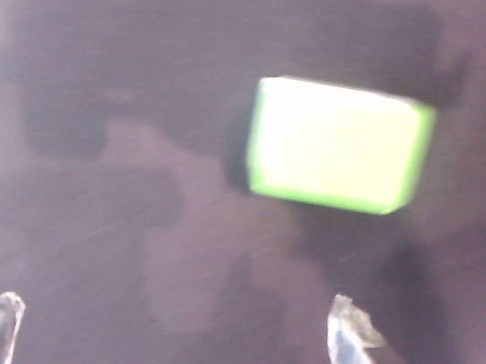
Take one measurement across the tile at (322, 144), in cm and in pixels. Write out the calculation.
Real span ≈ 7.1 cm
Opposite edges: (249, 131), (423, 162)
Apparent span = √((423 − 249)² + (162 − 131)²) = 177 px
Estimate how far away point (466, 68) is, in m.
0.151
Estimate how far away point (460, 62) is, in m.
0.151
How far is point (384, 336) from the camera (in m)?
0.190
